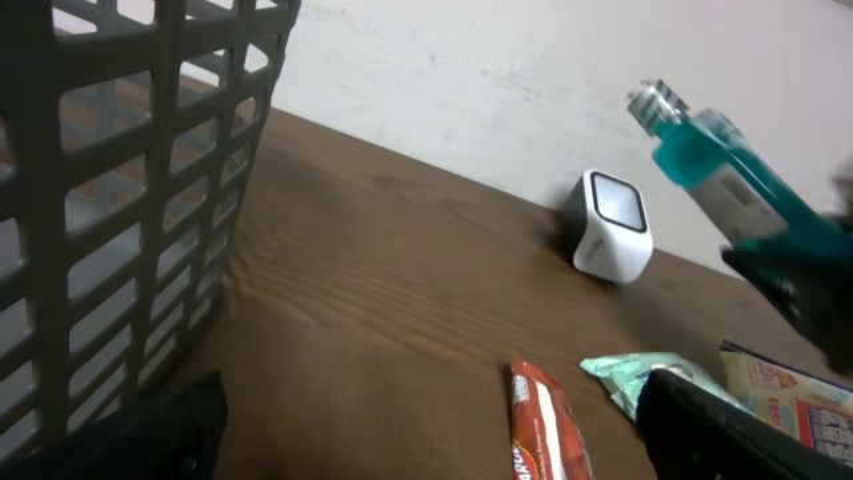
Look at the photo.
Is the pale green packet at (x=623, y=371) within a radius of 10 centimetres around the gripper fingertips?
No
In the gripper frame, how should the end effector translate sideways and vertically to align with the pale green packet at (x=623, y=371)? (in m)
Right by 0.162 metres, down by 0.185 metres
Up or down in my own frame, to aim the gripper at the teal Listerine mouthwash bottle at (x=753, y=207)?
Down
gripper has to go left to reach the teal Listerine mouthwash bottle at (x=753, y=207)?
No
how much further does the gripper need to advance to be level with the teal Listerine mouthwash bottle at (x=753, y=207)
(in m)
0.204 metres
